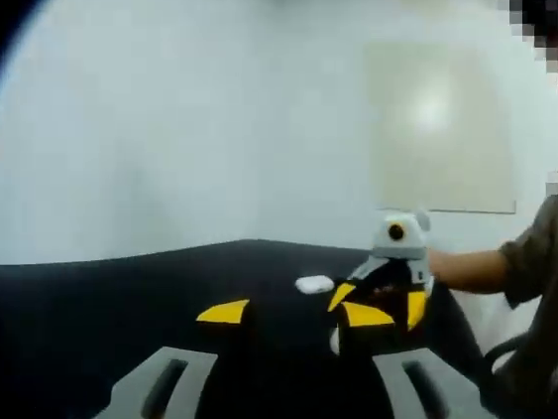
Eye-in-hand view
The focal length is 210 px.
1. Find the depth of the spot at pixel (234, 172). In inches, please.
I'd estimate 30.3 in.
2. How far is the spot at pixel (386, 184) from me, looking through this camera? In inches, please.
Close to 25.3 in.
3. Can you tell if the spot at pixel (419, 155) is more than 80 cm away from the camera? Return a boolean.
False
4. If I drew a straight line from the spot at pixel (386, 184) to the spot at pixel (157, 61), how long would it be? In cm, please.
It comes to 83.9 cm.
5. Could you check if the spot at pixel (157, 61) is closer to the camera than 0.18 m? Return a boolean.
False
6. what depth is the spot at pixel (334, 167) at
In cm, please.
Around 73.1 cm.
